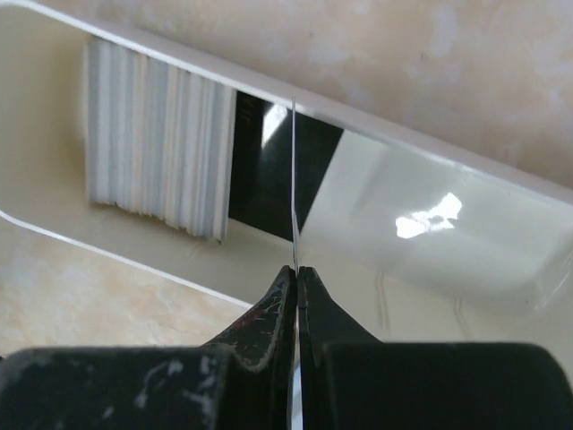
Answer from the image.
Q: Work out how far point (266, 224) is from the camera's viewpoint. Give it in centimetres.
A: It's 25.6 cm away.
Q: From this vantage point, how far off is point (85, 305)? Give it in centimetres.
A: 31.5 cm from the camera.
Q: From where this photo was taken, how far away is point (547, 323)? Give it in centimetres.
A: Its depth is about 24.1 cm.
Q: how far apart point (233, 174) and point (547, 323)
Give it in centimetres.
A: 22.6 cm
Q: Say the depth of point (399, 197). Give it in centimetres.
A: The camera is 23.6 cm from point (399, 197).
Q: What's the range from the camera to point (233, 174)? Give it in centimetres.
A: About 24.6 cm from the camera.
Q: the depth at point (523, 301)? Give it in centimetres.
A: The depth is 24.5 cm.
